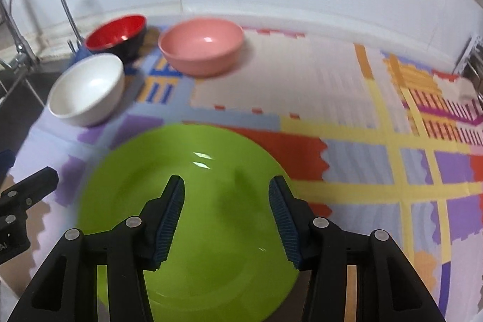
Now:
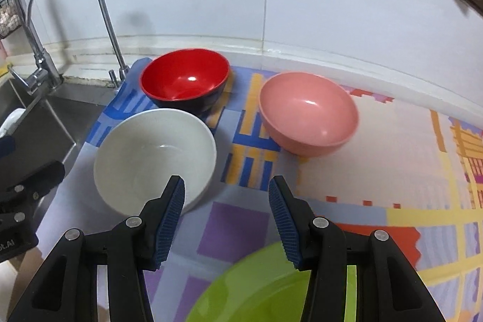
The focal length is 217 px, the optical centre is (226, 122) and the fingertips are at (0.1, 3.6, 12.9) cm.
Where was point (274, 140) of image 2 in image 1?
[177, 70]
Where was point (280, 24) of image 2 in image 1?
out of view
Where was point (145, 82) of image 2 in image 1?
[89, 45]
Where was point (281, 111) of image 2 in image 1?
[180, 46]
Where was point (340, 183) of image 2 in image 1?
[229, 94]
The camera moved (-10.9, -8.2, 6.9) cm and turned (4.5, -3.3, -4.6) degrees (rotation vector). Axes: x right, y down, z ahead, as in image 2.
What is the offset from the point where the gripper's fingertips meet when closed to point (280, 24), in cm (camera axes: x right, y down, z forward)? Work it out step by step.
Match in image 1: out of view, so can't triangulate
Depth ≈ 30.0 cm
Right of the camera ≈ 8.2 cm
Down from the camera ≈ -14.9 cm
Offset = (right, down, depth) − fingertips = (8.2, -14.9, 30.0) − (0.1, 3.6, 12.9) = (8.1, -18.5, 17.1) cm
Would closing now pinch that exact spot? no
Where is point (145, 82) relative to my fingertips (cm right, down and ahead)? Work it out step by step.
Match in image 1: (89, 45)
Lens distortion: too large to triangulate
Depth ≈ 27.0 cm
Right of the camera ≈ -10.7 cm
Down from the camera ≈ -5.3 cm
Offset = (right, down, depth) − fingertips = (-10.7, -5.3, 27.0) − (0.1, 3.6, 12.9) = (-10.8, -8.9, 14.1) cm
Would closing now pinch that exact spot? no
